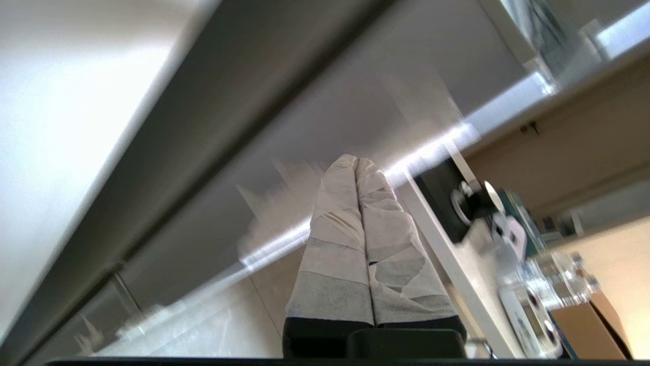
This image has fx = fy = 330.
point x=603, y=209 range from camera - 2.1 m.
point x=548, y=167 range from camera - 2.2 m.
point x=583, y=214 range from camera - 2.1 m.
point x=587, y=181 range from camera - 2.1 m.
point x=520, y=264 range from camera - 0.9 m.
point x=211, y=309 range from camera - 1.1 m.
